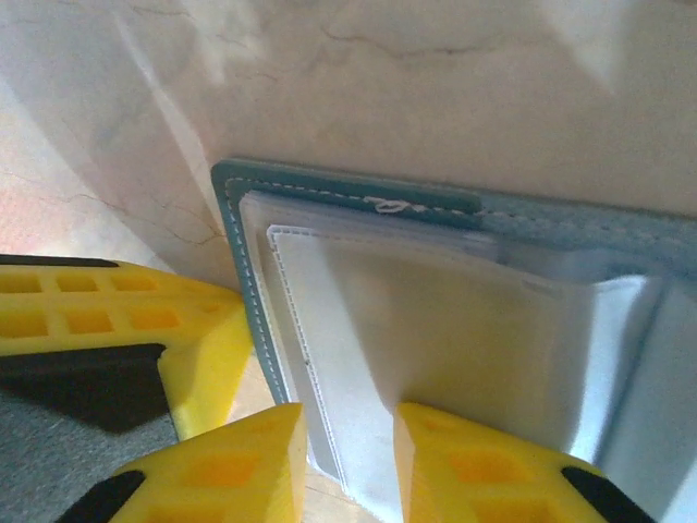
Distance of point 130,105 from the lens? ~10.1 cm
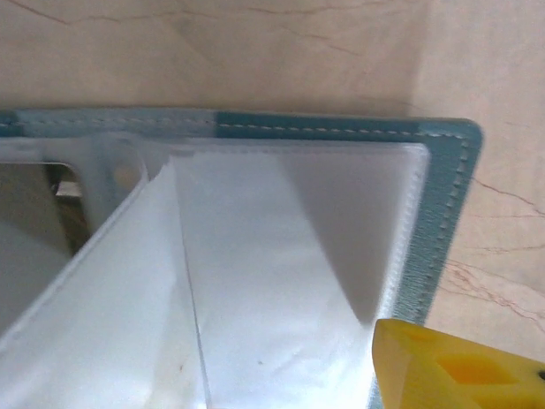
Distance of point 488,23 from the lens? ~7.6 cm
